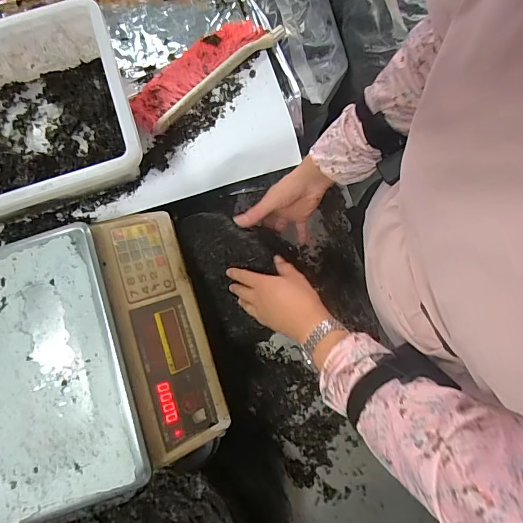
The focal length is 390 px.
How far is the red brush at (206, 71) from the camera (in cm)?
65.9
